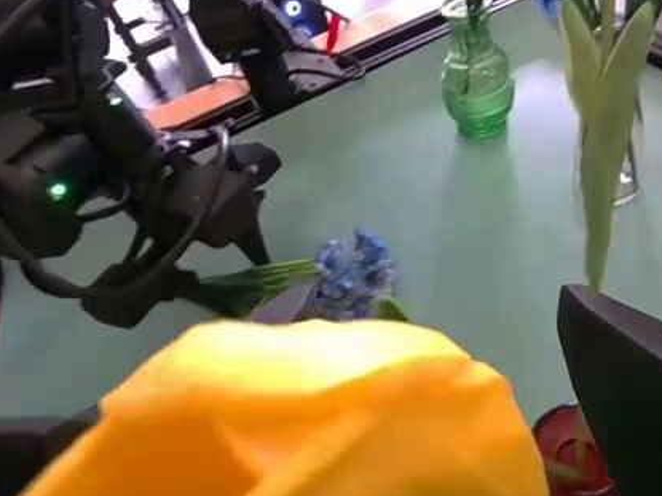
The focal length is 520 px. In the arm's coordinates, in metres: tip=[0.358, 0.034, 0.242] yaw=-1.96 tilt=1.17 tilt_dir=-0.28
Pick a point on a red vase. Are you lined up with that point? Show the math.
Red vase: pixel (571, 434)
Where the gripper would land if lowered straight down: below the picture
Offset right in the picture ≈ 0.028 m
Offset up in the picture ≈ 0.035 m
Picture right, in the arm's axes = (cos(yaw), sin(yaw)) = (cos(-1.96), sin(-1.96)) = (-0.379, -0.925)
Picture up, in the arm's axes = (-sin(yaw), cos(yaw)) = (0.925, -0.379)
Move = offset right · picture right + offset up · picture up = 0.028 · (-0.379, -0.925) + 0.035 · (0.925, -0.379) = (0.022, -0.039) m
New position = tip + move = (0.358, 0.034) + (0.022, -0.039) = (0.380, -0.005) m
Distance to move = √(0.022² + (-0.039)²) = 0.045 m
Lined up (within 0.02 m)? 0.045 ≥ 0.02, so no
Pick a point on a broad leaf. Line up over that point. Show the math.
Broad leaf: pixel (606, 123)
Where the gripper would land if lowered straight down: below the picture
Offset right in the picture ≈ 0.057 m
Offset up in the picture ≈ 0.091 m
Picture right, in the arm's axes = (cos(yaw), sin(yaw)) = (cos(-1.96), sin(-1.96)) = (-0.379, -0.925)
Picture up, in the arm's axes = (-sin(yaw), cos(yaw)) = (0.925, -0.379)
Move = offset right · picture right + offset up · picture up = 0.057 · (-0.379, -0.925) + 0.091 · (0.925, -0.379) = (0.063, -0.087) m
New position = tip + move = (0.358, 0.034) + (0.063, -0.087) = (0.421, -0.053) m
Distance to move = √(0.063² + (-0.087)²) = 0.107 m
Already lined up (within 0.02 m)? 0.107 ≥ 0.02, so no
